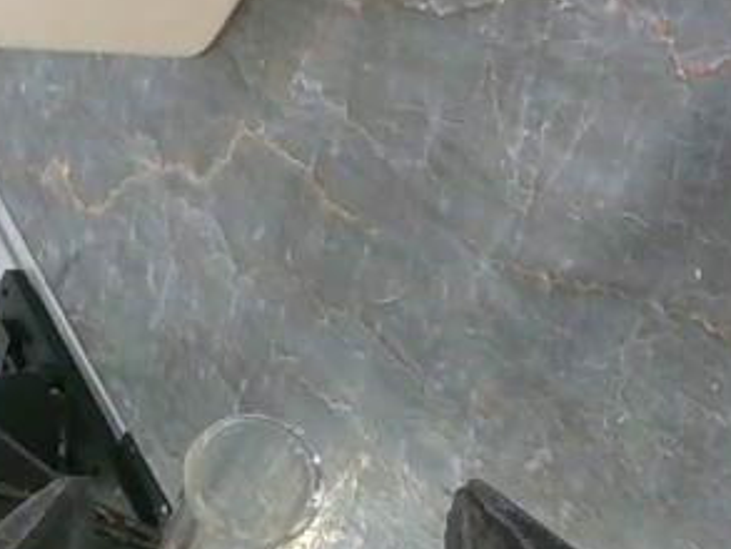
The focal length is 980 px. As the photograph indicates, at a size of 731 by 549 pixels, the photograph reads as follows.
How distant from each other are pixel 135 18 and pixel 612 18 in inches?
7.33

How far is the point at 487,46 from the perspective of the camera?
310 millimetres

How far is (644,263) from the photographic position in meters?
0.27

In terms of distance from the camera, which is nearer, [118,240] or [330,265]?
[330,265]

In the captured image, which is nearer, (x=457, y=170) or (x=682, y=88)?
(x=682, y=88)

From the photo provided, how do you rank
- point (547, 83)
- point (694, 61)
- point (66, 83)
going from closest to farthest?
1. point (694, 61)
2. point (547, 83)
3. point (66, 83)

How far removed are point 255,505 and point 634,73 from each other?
0.584 ft

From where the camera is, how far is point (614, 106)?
277 millimetres

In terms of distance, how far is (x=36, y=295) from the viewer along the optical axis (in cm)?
55.2

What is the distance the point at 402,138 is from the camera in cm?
33.7

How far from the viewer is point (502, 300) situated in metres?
0.31

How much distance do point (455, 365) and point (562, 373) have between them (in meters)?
0.04

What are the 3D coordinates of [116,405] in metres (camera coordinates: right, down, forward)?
(-0.128, 0.067, 0.488)

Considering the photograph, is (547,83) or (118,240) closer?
(547,83)

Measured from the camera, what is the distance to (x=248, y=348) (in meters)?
0.40

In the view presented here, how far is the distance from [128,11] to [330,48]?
80 millimetres

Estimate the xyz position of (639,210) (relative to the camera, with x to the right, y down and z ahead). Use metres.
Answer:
(0.073, -0.016, 0.272)

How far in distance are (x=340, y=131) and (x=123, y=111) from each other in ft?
0.53

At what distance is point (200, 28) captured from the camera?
0.40 m

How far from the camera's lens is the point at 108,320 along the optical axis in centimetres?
49.2

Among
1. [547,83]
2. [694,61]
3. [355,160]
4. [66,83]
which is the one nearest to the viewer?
[694,61]

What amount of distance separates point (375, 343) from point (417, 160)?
0.213 ft

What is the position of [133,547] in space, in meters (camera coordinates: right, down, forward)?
(-0.052, 0.062, 0.213)
